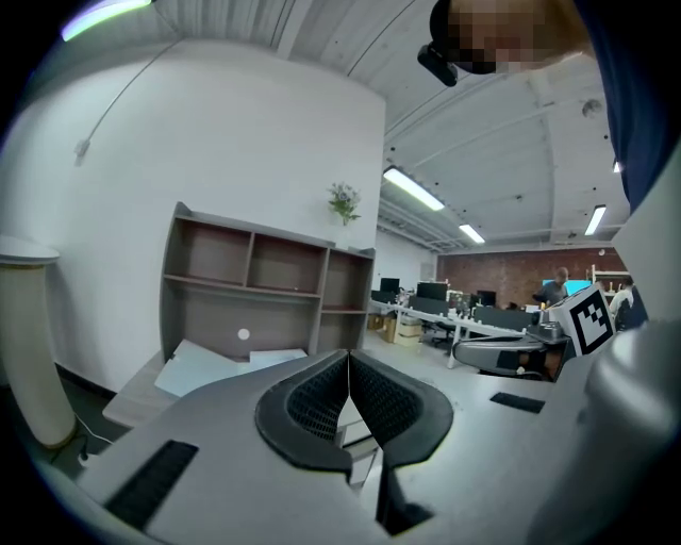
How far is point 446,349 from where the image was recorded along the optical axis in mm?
2707

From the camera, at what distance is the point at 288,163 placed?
2.342 ft

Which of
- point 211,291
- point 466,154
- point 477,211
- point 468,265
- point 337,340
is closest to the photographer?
point 211,291

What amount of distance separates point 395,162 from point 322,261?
7.148 ft

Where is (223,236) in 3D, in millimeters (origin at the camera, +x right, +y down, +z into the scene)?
(-512, -152, 587)

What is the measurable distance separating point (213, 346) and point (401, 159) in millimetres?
2728

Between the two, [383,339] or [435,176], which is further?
[383,339]

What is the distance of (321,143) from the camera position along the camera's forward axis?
793 mm

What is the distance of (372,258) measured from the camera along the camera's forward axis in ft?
2.652

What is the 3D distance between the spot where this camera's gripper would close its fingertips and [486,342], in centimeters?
17.4

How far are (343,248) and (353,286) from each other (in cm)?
24.5

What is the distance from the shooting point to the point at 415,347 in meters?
2.836

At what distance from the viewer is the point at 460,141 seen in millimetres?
1329

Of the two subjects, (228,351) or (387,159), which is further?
(387,159)

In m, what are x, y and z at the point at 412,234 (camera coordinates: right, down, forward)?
(1.913, -1.055, 4.251)

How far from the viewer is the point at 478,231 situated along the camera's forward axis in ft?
11.289

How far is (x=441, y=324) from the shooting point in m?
3.044

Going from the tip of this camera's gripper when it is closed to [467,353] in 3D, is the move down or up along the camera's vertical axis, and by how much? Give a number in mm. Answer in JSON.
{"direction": "down", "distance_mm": 44}

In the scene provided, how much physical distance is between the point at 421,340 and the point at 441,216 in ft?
9.274

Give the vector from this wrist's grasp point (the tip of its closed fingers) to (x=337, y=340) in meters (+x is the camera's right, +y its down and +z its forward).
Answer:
(-0.042, 0.325, 0.748)

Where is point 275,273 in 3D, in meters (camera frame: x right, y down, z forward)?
(-0.314, 0.003, 0.699)

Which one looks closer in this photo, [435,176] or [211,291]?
[211,291]

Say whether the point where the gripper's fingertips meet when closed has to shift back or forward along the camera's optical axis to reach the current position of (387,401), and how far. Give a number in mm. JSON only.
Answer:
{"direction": "back", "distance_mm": 40}

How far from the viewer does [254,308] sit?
2.141 feet

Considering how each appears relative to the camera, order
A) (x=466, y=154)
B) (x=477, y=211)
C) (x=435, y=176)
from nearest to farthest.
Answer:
(x=466, y=154) → (x=435, y=176) → (x=477, y=211)

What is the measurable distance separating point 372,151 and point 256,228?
3.083 ft

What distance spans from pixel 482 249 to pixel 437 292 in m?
3.044
